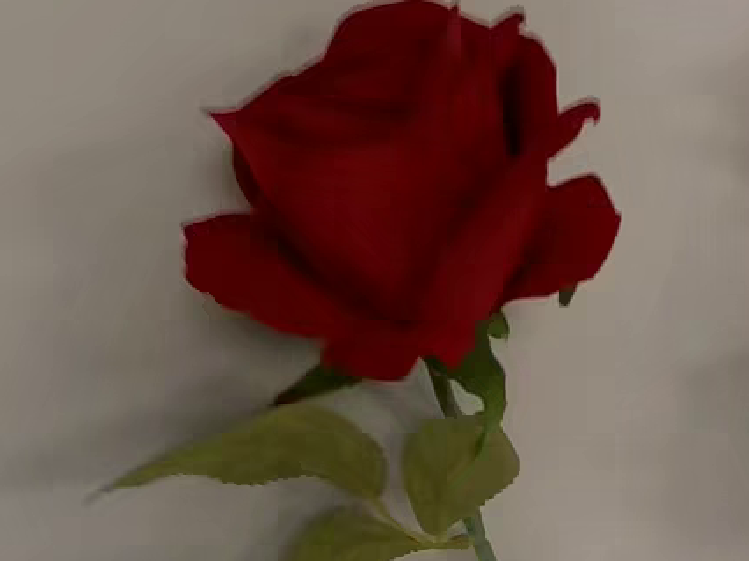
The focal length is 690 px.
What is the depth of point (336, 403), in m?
0.196
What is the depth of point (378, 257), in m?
0.131
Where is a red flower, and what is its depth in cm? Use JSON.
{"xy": [389, 197], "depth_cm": 12.6}
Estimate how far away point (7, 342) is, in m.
0.160
